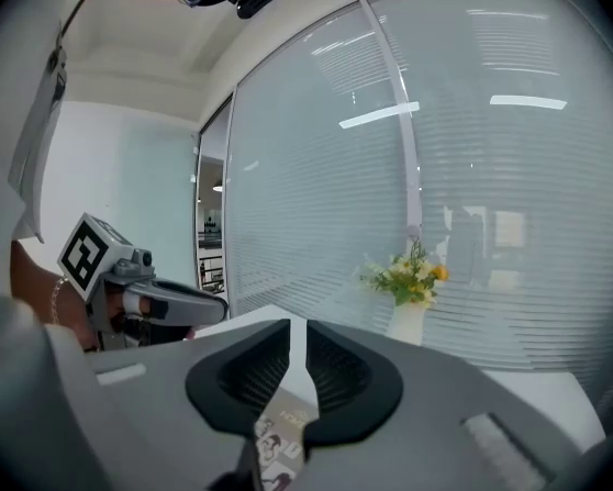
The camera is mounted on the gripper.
The estimated depth of the point at (x=199, y=174) from the camera is 1674 millimeters.
The distance between the camera and the point at (x=208, y=363) comes out to 48 millimeters.
The distance separating the point at (x=293, y=159) and the point at (x=347, y=109) is roughly 297 millimeters.
The depth of the point at (x=340, y=142) is 529 millimeters.
Comparing the point at (x=347, y=109) with the point at (x=293, y=159), the object at greater depth is the point at (x=293, y=159).
The z-distance from the camera to the point at (x=159, y=336) is 117 millimeters.
In camera coordinates, the point at (x=303, y=135) has a depth of 621 millimeters.
